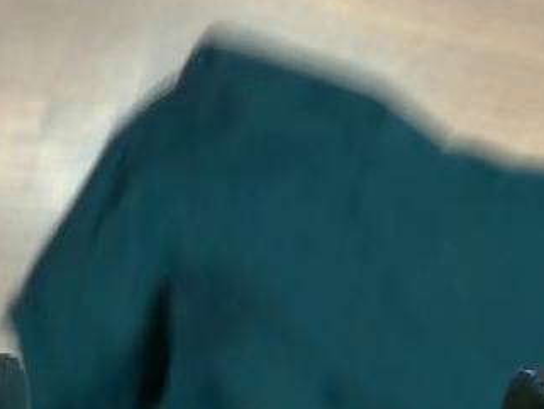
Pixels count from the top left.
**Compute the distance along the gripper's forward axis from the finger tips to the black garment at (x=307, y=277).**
Around 7.3 in

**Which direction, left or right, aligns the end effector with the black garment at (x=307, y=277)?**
Right

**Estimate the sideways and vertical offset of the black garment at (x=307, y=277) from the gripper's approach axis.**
0.9 in right, 4.2 in down

